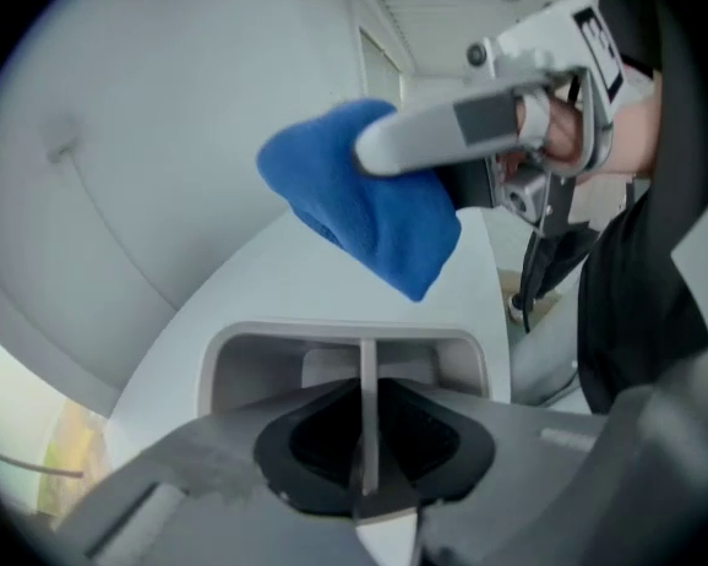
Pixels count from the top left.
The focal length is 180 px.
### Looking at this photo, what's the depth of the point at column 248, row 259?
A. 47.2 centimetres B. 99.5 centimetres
A

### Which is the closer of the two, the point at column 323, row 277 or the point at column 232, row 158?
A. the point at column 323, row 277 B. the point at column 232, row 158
A

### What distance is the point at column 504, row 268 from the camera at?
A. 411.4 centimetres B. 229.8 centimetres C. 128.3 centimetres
C

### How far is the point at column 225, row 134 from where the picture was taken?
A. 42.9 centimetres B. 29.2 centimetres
A

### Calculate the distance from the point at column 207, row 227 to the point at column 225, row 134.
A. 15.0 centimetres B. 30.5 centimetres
B

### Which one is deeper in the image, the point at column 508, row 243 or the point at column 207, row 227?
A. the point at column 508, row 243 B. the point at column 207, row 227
A

